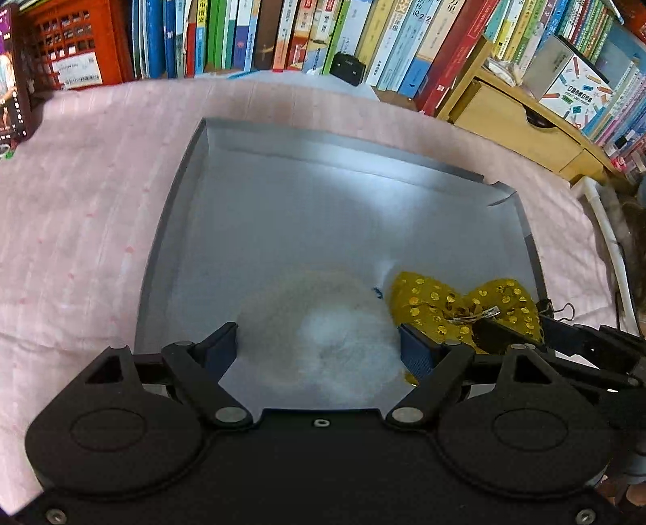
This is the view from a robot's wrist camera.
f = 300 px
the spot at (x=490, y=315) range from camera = 174 mm.
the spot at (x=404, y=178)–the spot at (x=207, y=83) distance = 219 mm.
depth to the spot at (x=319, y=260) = 202 mm.
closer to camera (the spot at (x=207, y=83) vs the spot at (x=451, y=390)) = The spot at (x=451, y=390).
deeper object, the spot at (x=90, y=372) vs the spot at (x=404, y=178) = The spot at (x=404, y=178).
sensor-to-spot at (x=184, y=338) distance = 161 mm.
